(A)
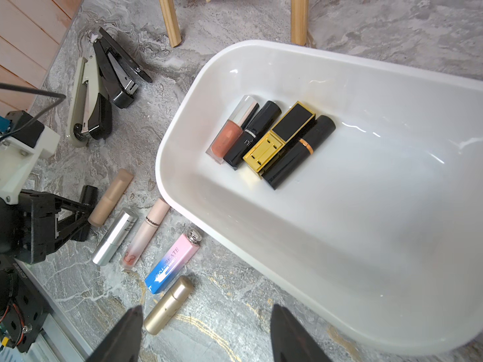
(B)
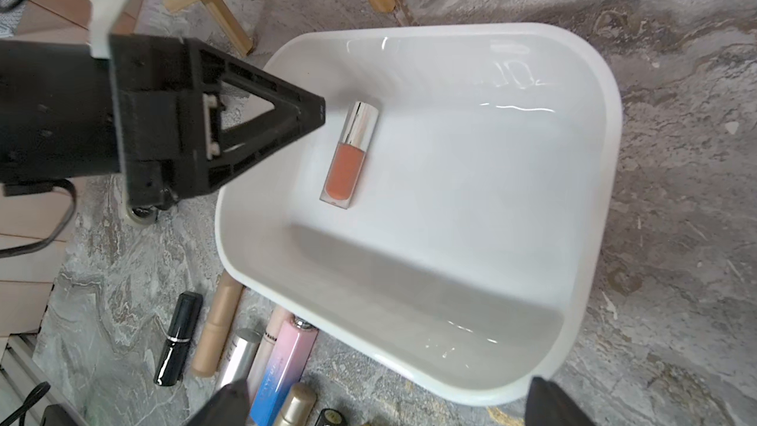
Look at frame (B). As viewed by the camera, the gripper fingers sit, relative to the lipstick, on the right.
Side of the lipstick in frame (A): right.
